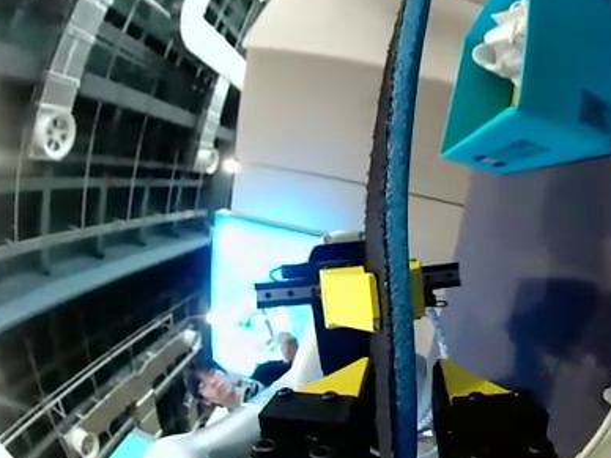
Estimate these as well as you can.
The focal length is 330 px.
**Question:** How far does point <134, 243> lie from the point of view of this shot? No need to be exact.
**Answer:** 210 in

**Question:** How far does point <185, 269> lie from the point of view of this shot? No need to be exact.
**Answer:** 247 in

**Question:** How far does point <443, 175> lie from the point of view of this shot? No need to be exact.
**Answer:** 69 in

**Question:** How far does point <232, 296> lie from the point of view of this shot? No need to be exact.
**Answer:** 74 in

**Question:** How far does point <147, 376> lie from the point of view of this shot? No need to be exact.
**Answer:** 190 in

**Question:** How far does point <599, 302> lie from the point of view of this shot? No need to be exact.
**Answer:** 9 in

